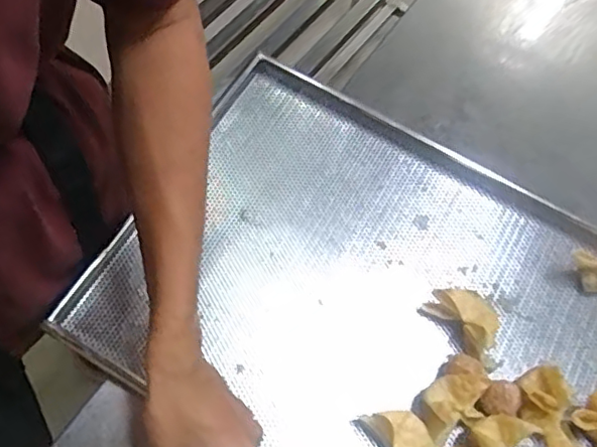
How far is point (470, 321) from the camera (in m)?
0.572
